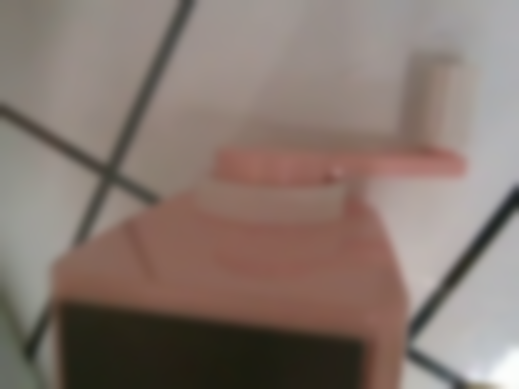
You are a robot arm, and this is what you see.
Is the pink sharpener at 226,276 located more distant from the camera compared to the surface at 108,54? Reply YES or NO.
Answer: NO
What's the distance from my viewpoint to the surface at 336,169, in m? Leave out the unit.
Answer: 0.115
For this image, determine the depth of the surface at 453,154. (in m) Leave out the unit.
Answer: 0.128
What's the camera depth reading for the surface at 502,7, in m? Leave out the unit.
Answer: 0.121
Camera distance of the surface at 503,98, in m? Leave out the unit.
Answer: 0.125
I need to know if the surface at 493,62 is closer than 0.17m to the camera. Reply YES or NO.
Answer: YES
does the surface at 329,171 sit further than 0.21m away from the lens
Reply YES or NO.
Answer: NO
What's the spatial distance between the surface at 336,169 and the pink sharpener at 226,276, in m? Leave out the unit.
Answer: 0.055
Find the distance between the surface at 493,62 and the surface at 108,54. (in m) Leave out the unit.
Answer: 0.101
